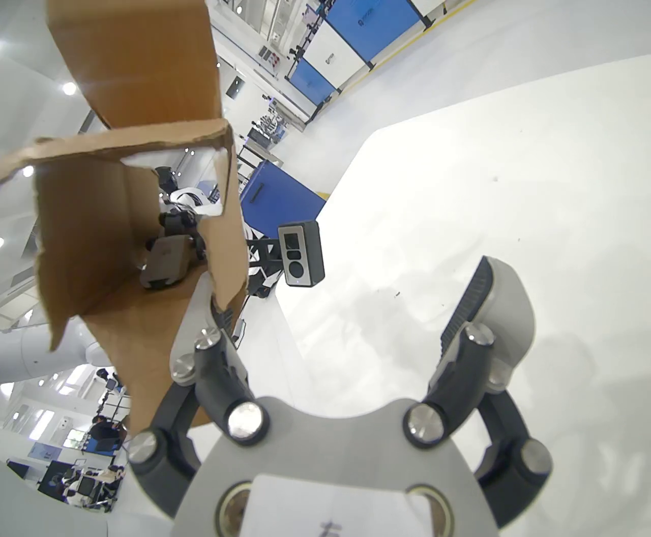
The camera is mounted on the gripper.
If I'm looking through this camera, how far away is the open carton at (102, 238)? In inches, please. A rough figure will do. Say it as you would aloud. Five inches.
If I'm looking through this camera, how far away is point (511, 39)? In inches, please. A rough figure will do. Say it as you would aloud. Fifty-nine inches.
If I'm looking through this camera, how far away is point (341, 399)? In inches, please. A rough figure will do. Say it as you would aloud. Fourteen inches.
